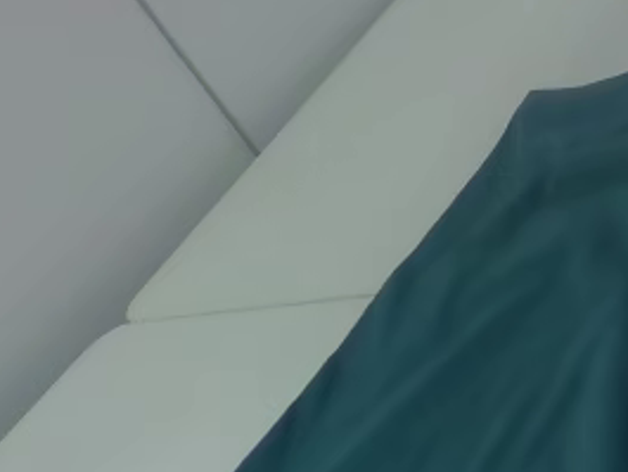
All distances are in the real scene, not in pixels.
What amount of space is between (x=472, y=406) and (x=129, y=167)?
1.685 ft

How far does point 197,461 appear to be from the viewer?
72.0 cm

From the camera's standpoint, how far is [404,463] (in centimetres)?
58.2

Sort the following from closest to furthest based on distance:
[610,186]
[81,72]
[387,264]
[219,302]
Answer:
[610,186]
[387,264]
[219,302]
[81,72]

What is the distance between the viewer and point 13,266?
99.8cm

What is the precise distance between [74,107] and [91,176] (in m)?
0.050

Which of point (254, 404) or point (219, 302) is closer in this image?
point (254, 404)

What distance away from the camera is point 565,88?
783 mm

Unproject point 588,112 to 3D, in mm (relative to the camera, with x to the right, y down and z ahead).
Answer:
(138, -61, 739)

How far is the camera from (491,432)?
0.562 meters

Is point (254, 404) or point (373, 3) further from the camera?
point (373, 3)

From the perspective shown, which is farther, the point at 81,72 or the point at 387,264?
the point at 81,72

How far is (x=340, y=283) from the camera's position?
78.3 centimetres

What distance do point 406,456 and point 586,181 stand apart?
6.70 inches

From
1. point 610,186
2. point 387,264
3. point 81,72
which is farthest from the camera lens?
point 81,72

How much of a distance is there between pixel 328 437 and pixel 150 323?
0.311 meters

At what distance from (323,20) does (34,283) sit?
309 millimetres

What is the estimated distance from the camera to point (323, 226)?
867 mm

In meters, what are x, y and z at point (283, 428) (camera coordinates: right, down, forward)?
(-0.014, 0.090, 0.668)

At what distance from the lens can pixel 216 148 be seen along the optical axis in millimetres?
1079

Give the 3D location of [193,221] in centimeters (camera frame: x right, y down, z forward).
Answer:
(-9.0, -1.1, 106.9)

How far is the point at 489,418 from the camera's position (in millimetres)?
571

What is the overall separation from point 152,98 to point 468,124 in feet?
0.969
